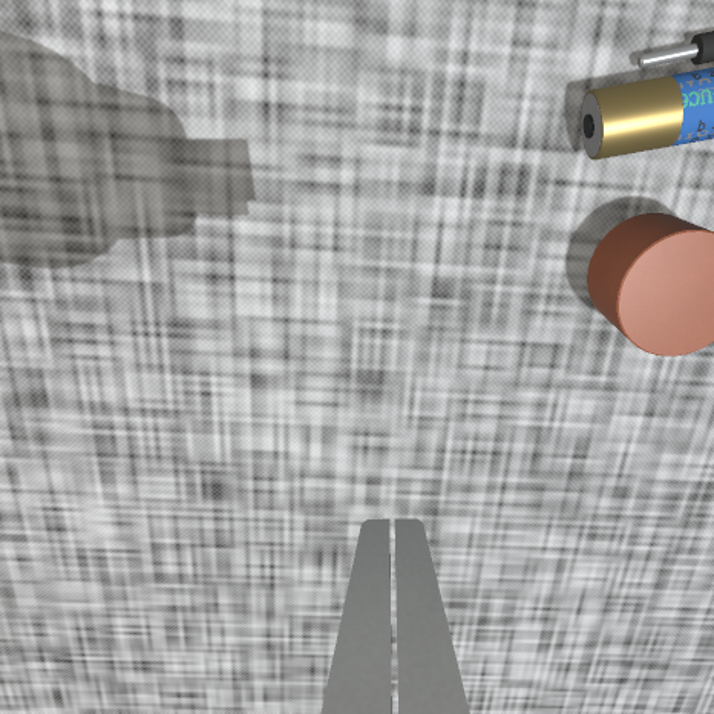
How far is the battery beyond where the jaws currently end, along the gripper axis? Measure in centimetres.
Answer:
12.7 centimeters
In the wrist camera image, does the gripper need to move up or down to point straight at the battery?
Answer:
up
Along the approach direction, how far must the gripper still advance to reach the cylinder? Measure in centimetres.
Answer:
11.2 centimeters
Give me the depth of pixel (409, 483). Measure in centimetres.
Answer:
25.7 centimeters
With depth held fixed, what translation aligns the gripper with pixel (293, 43)? Measure in centimetres.
Answer:
2.9 centimeters left, 6.0 centimeters up
left or right for the cylinder
Answer:
right
Looking at the gripper, is the battery off to its left or its right?
Answer:
right
